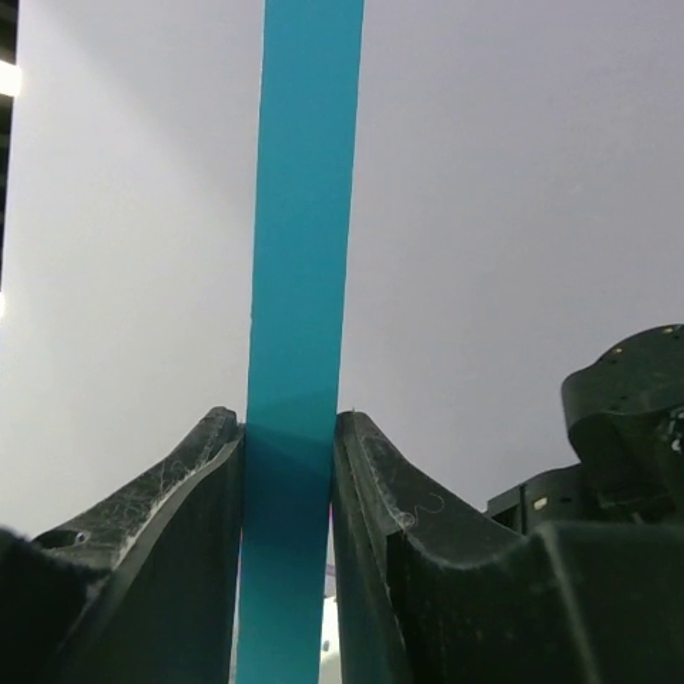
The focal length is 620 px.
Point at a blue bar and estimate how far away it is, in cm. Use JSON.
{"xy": [305, 214], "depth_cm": 12.4}
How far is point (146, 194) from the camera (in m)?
0.72
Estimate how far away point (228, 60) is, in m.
0.67
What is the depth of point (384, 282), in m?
0.69
